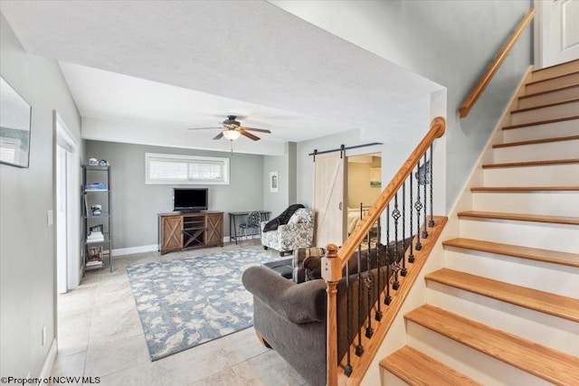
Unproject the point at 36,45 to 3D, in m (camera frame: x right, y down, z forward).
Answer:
(-1.35, -0.78, 1.42)

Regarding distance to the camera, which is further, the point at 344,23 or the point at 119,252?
the point at 119,252

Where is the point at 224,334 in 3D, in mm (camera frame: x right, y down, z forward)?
(-626, 1375, 2580)

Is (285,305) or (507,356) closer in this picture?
(507,356)

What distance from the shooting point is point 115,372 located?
206cm

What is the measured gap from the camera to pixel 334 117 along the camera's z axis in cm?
276

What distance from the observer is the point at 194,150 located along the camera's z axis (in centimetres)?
646

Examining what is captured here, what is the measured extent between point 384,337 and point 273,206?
222 inches

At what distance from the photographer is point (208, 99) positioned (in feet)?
11.4

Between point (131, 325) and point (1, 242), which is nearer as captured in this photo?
point (1, 242)

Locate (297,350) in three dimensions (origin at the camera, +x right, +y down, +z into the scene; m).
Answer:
(0.05, 1.11, 1.88)

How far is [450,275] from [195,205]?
18.2ft

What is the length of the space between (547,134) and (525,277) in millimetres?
1466

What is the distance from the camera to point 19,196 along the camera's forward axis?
1482 mm

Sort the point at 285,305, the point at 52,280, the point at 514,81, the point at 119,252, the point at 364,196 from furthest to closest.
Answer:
the point at 364,196, the point at 119,252, the point at 514,81, the point at 52,280, the point at 285,305

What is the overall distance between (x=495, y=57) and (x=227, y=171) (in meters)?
5.77

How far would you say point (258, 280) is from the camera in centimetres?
218

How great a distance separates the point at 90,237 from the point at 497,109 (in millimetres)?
5833

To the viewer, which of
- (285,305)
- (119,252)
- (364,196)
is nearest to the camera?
(285,305)

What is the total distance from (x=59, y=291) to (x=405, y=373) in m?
4.29

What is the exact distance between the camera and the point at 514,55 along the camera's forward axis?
266 cm

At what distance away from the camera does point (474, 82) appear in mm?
2205

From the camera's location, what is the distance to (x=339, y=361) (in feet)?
5.41
